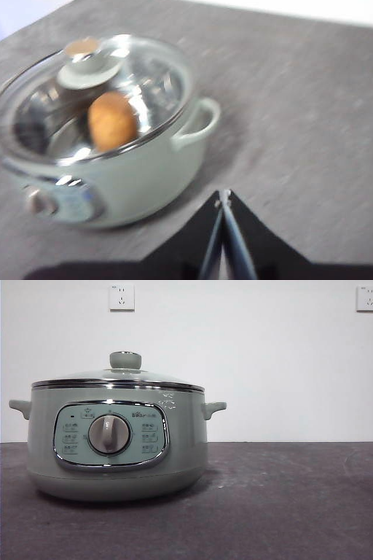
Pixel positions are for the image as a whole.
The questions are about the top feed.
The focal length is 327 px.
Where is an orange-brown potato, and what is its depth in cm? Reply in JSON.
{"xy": [111, 120], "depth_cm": 41.4}
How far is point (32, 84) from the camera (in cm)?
42.6
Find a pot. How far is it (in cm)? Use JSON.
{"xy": [123, 173], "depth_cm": 34.4}
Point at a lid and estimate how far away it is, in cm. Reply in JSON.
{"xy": [94, 103], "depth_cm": 42.8}
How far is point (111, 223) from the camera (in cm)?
38.7
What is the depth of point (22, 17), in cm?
132.2
